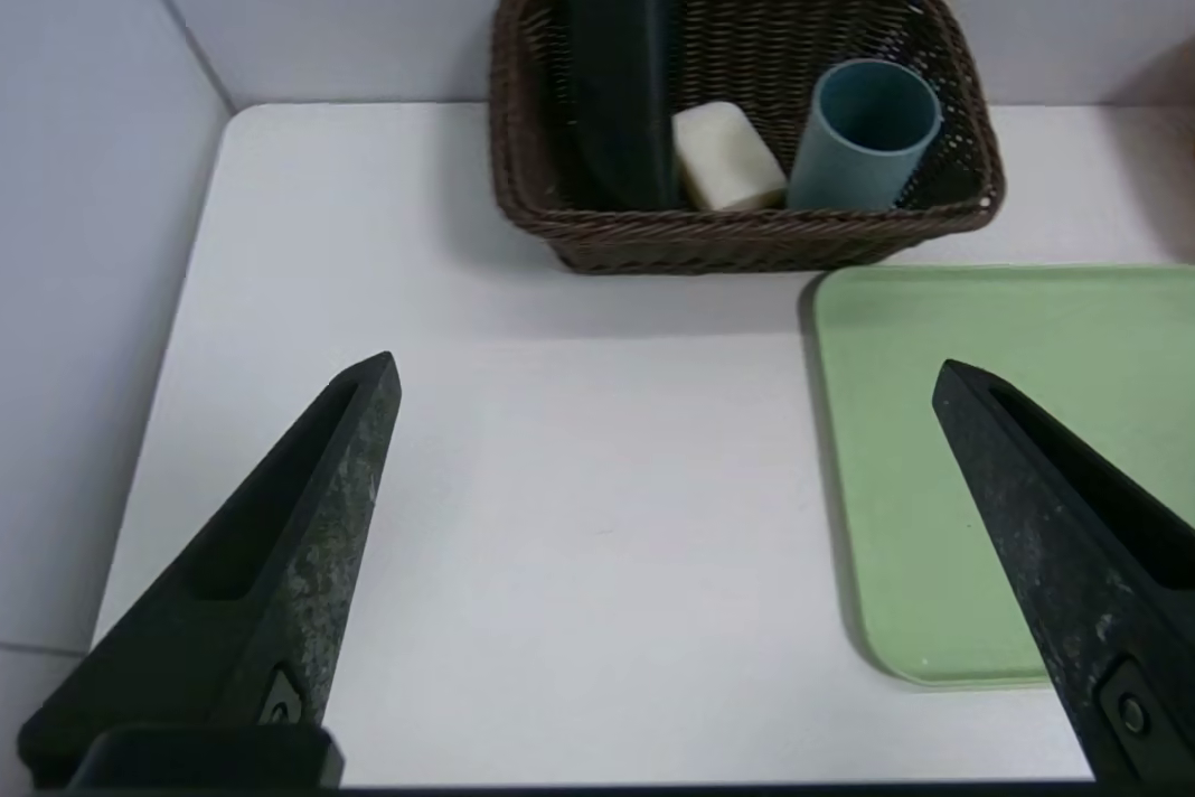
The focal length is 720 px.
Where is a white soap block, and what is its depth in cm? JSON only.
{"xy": [732, 171], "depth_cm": 47.7}
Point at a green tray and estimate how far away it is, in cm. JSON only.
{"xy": [1169, 358], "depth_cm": 48.0}
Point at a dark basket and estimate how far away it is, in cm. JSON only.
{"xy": [762, 37], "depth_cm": 49.7}
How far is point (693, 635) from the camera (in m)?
0.40
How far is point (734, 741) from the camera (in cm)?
37.9
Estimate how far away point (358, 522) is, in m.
0.10
